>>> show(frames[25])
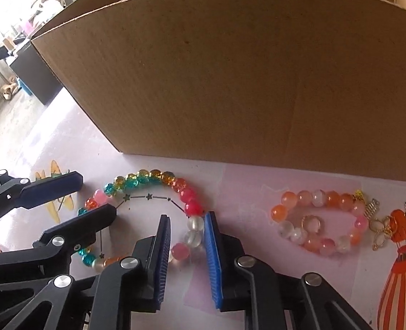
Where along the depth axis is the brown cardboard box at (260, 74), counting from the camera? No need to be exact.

0.07m.

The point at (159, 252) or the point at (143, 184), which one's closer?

The point at (159, 252).

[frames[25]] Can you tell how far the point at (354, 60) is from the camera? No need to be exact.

0.05m.

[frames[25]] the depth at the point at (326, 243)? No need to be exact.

0.11m.

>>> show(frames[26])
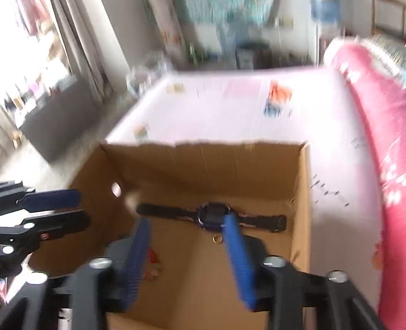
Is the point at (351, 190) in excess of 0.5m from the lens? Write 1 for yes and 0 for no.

0

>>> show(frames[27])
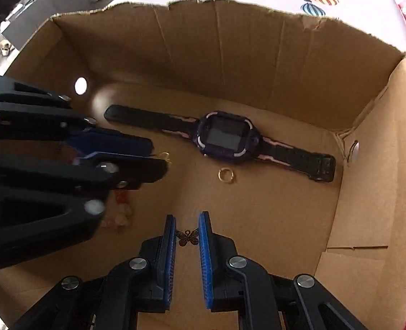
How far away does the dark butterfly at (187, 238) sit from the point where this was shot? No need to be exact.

0.14m.

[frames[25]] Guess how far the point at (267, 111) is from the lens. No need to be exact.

0.09m.

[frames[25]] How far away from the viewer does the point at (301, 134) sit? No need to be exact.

0.10m.

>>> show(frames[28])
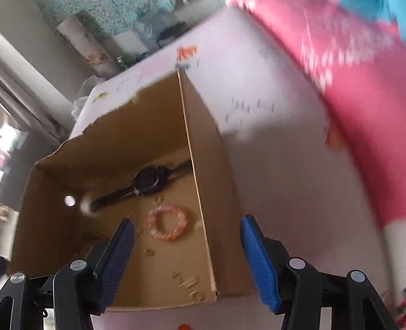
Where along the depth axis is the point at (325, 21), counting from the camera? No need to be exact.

0.30m.

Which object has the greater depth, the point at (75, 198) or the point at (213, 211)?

The point at (75, 198).

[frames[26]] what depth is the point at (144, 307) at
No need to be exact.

0.24m.

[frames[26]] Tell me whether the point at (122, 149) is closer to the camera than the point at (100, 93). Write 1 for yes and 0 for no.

1

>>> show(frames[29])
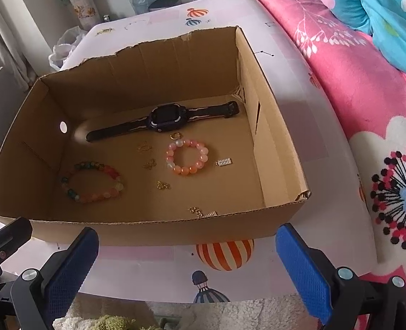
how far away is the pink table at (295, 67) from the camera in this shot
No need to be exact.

0.34m.

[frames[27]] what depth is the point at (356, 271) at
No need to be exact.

0.09m.

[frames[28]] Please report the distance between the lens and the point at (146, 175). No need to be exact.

0.31m.

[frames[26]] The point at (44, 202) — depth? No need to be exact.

0.16m.

